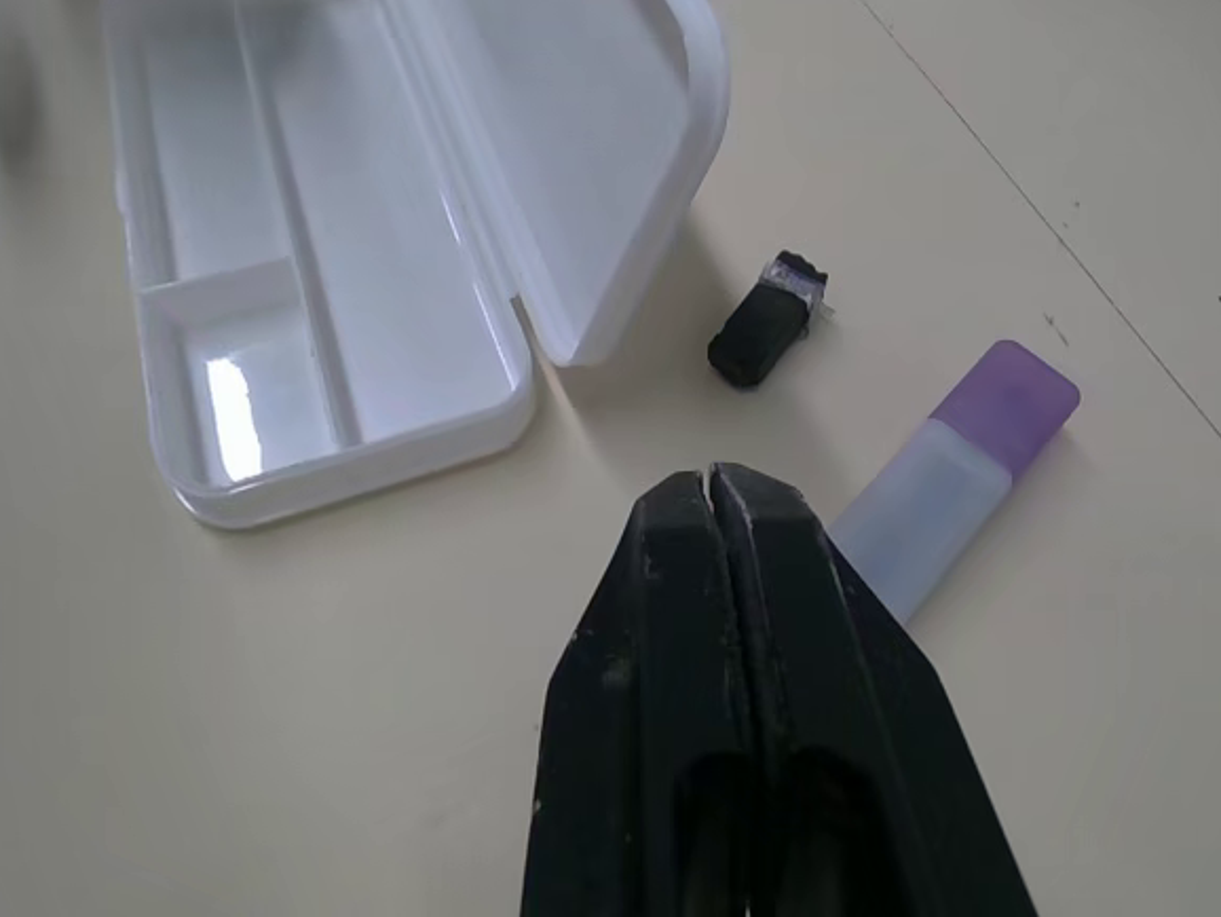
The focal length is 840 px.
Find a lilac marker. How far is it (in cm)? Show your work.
Pixel: (928, 503)
Edges: (912, 437), (994, 510)
Span in pixels = sqrt((994 - 912)**2 + (510 - 437)**2) = 110 px
Physical span ~ 2.5 cm
Depth = focal length * physical span / span in pixels = 840 * 2.5 / 110 = 19.1 cm
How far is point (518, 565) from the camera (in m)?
0.19
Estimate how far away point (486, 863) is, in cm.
16.0
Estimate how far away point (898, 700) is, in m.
0.06
